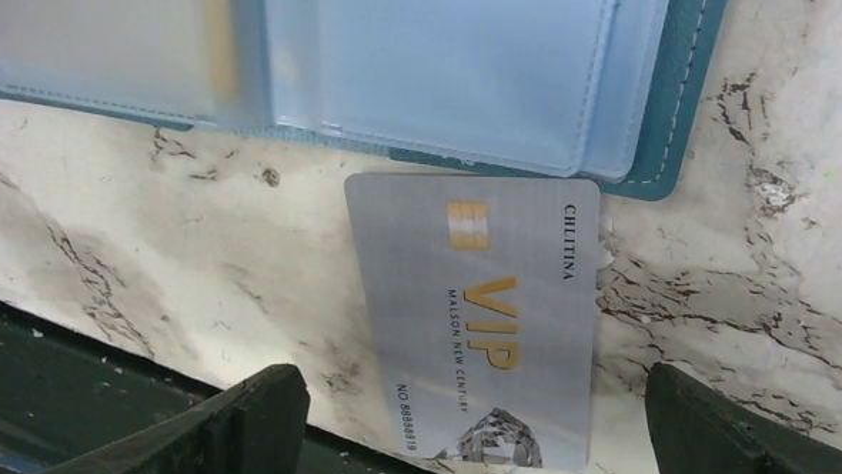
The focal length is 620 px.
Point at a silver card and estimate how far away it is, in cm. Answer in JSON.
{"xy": [485, 311], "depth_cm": 14.9}
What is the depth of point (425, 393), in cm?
16.5
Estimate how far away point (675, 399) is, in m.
0.124
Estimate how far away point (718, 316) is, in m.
0.140
